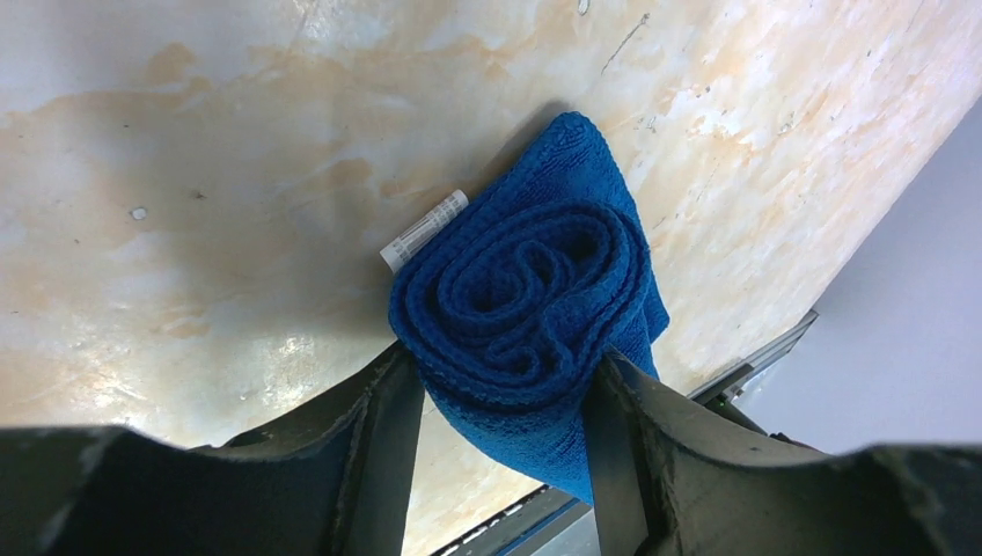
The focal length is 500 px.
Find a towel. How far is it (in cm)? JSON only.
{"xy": [526, 290], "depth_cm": 12.6}
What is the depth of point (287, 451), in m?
0.063
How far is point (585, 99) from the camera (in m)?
0.137
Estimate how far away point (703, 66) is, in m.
0.163
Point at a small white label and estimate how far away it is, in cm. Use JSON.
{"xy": [407, 243], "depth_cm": 12.8}
